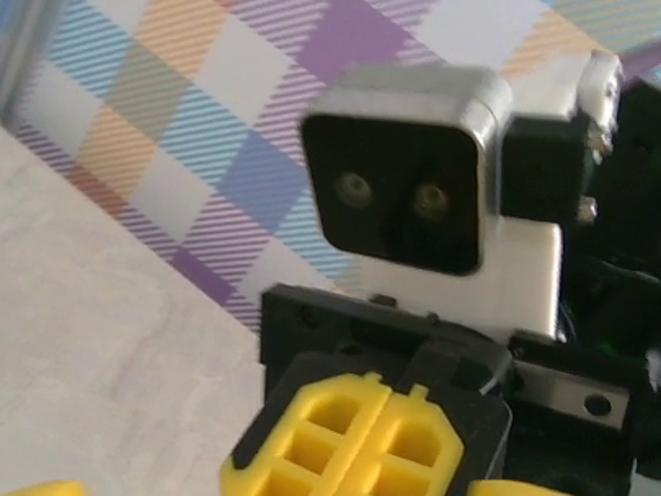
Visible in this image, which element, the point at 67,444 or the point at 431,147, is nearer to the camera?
the point at 431,147

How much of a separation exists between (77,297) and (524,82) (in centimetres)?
53.0

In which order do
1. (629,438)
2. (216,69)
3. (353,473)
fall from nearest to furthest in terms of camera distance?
(353,473)
(629,438)
(216,69)

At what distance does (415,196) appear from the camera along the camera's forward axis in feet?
0.47

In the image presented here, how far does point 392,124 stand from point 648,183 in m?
0.11

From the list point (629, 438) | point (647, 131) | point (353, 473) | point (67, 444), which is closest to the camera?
point (353, 473)

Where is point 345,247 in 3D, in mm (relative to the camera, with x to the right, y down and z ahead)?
(3, 0, 166)

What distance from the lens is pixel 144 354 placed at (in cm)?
58.0

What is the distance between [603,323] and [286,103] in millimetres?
524

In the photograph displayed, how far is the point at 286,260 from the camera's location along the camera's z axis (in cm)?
75.0

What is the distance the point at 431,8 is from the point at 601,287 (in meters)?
0.48

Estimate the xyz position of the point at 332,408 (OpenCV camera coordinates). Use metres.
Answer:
(0.000, 0.037, 0.146)

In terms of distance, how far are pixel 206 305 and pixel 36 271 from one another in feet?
0.61

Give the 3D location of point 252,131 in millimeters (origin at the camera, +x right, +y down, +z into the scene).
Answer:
(-89, -130, 717)

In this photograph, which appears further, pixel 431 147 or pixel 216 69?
pixel 216 69

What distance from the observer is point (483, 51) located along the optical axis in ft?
2.07

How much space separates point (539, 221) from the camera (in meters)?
0.14

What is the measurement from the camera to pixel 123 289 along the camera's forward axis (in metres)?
0.63

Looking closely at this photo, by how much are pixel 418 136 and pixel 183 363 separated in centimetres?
51.3

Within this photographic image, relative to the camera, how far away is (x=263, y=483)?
13.0cm

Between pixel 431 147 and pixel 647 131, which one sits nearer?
pixel 431 147

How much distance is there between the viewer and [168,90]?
0.73m

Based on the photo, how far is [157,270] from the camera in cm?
69.3
